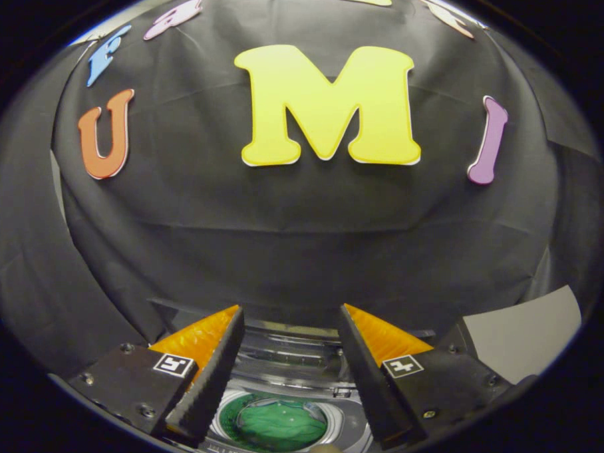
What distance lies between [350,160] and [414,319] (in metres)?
0.67

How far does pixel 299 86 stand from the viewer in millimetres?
325

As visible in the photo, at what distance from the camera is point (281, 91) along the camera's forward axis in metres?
0.33

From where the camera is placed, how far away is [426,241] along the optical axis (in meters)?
0.48

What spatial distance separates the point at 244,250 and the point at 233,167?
9.25 inches

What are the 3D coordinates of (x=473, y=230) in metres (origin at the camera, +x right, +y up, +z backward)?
(0.491, -0.014, -0.461)

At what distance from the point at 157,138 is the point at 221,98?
0.646ft

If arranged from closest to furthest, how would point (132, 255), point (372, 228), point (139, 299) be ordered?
point (372, 228) < point (132, 255) < point (139, 299)

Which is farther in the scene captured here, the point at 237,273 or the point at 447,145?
the point at 237,273

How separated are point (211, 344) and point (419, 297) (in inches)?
26.76

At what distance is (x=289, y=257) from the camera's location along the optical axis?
1.713 ft

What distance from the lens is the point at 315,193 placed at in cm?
43.9

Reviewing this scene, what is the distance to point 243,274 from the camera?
1.847ft

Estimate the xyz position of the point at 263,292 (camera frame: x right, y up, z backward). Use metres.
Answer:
(-0.111, -0.222, -0.594)

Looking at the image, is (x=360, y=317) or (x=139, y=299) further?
(x=139, y=299)

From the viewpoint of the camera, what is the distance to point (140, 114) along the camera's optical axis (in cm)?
34.5

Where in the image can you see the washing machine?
(290,408)

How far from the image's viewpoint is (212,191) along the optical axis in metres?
0.45
